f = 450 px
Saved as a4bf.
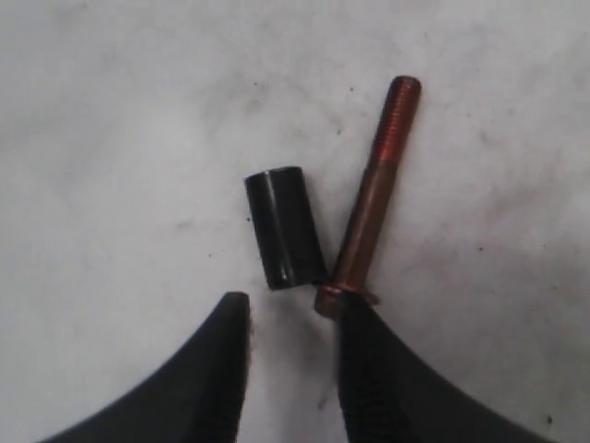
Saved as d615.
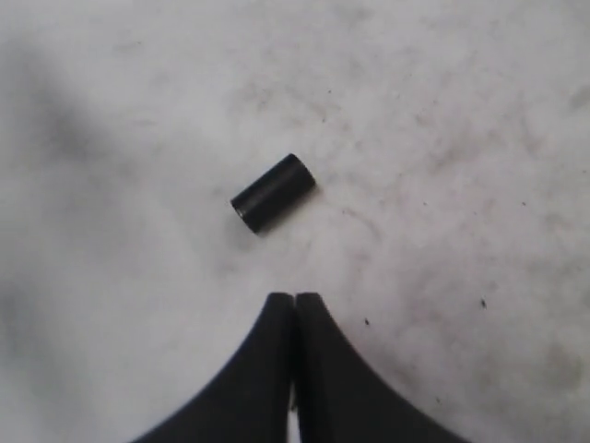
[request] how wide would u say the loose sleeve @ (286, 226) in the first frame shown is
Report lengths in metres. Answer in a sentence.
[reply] That'd be about 0.017m.
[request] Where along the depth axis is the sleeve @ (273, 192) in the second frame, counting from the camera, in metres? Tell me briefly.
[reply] 0.186m, roughly.
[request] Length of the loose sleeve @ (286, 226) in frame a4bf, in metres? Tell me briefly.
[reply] Approximately 0.033m.
